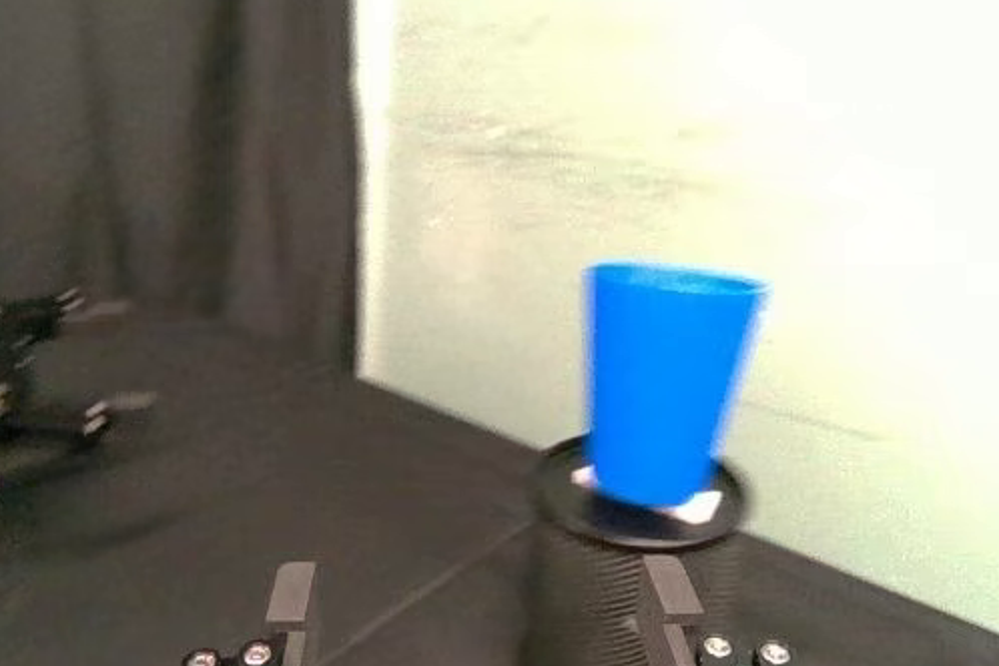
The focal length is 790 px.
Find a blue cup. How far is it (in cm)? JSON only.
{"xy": [669, 325], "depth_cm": 25.7}
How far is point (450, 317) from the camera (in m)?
0.980
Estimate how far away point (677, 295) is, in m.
0.253
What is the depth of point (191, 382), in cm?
65.0
